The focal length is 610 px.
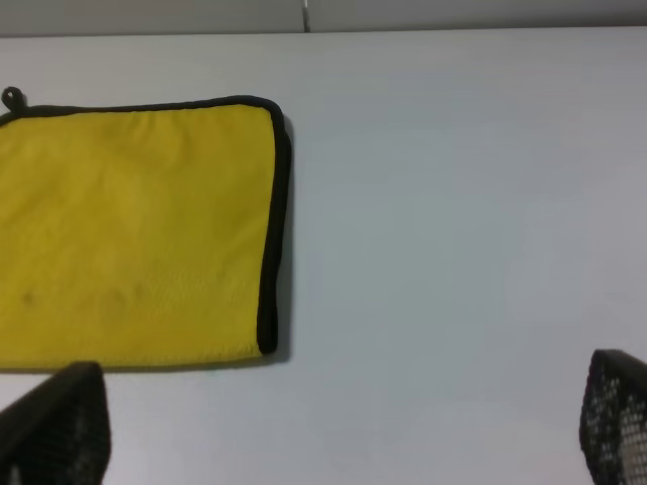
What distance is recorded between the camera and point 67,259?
1.390 feet

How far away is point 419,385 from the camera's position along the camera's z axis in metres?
0.36

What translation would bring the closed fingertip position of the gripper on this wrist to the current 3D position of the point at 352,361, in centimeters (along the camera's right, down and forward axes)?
(1.4, 3.9, 24.8)

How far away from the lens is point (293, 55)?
0.58 meters

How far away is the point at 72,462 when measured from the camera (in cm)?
10.4

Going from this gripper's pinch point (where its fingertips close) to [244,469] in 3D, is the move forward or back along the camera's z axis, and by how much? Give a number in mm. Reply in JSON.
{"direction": "forward", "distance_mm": 213}

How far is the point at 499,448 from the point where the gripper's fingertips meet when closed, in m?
0.24

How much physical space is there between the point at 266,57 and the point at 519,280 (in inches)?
12.93

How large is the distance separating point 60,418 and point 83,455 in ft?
0.04

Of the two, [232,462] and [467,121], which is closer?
[232,462]

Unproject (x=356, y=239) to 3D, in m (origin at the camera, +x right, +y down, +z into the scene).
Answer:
(0.025, -0.004, 0.429)

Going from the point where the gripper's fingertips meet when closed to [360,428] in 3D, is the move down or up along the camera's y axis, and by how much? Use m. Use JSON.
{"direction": "down", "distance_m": 0.071}

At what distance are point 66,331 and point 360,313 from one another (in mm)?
189

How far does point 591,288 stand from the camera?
390 mm

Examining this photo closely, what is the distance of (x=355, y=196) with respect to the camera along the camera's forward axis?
457 mm

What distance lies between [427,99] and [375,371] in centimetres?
26.4

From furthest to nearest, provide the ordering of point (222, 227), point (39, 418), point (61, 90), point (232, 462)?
point (61, 90) > point (222, 227) > point (232, 462) > point (39, 418)

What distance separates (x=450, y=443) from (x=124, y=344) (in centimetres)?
20.3

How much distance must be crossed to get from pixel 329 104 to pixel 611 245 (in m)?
0.25

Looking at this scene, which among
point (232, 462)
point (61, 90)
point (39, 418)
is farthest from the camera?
point (61, 90)

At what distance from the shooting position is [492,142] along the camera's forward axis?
0.48 metres

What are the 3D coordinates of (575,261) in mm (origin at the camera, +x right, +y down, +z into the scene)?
(167, 10, 404)

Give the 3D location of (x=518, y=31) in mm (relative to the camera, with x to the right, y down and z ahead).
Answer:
(184, -201, 576)

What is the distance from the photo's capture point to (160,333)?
377mm

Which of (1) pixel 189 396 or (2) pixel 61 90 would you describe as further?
(2) pixel 61 90

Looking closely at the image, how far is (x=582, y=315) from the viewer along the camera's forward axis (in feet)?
1.24

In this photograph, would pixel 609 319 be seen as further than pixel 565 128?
No
